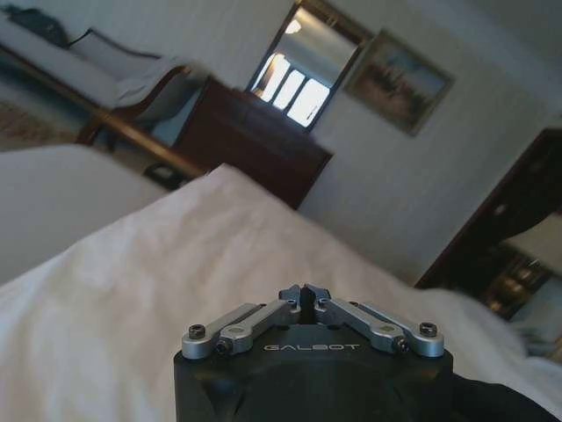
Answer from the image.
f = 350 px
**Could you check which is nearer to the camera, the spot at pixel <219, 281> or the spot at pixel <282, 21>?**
The spot at pixel <219, 281> is closest.

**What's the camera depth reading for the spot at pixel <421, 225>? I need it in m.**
Roughly 3.38 m from the viewpoint.

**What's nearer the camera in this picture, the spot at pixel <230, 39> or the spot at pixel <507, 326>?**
I'd say the spot at pixel <507, 326>.

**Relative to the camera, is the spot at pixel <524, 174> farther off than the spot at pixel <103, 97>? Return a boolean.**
True

